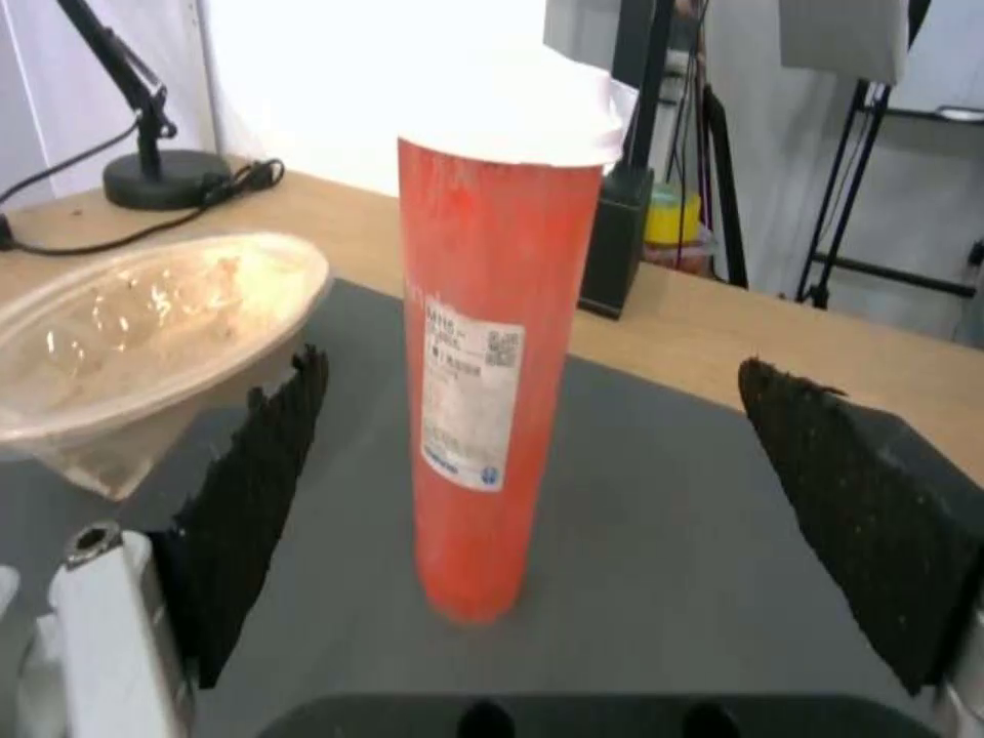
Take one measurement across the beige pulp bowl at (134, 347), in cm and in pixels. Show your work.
Actual span ~ 19.9 cm
Endpoints: (8, 447), (279, 234)
Apparent span = sqrt((279 - 8)**2 + (447 - 234)**2) = 345 px
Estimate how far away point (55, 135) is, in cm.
90.4
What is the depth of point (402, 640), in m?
0.231
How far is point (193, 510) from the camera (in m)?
0.069
